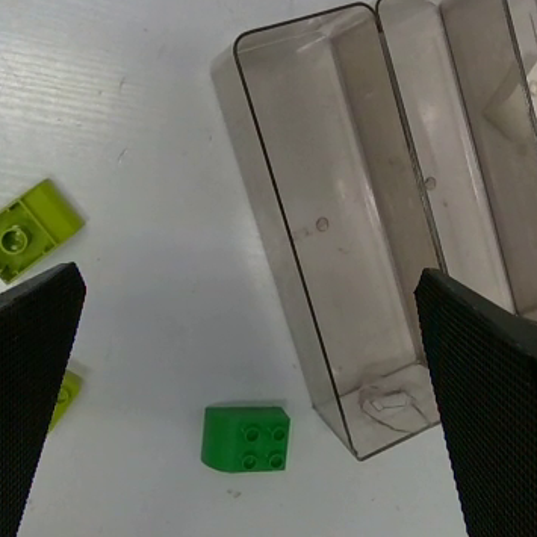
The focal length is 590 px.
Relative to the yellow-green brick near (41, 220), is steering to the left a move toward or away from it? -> Toward.
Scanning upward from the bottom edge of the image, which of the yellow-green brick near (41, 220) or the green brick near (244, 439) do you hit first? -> The green brick.
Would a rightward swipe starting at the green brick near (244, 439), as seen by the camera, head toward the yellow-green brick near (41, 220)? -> No.
